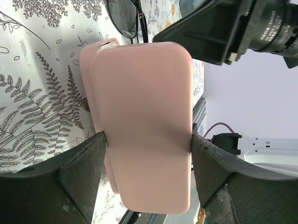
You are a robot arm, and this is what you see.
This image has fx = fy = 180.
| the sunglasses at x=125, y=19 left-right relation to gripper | left |
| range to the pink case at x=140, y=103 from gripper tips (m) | 0.03 |
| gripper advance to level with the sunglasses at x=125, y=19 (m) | 0.15 |
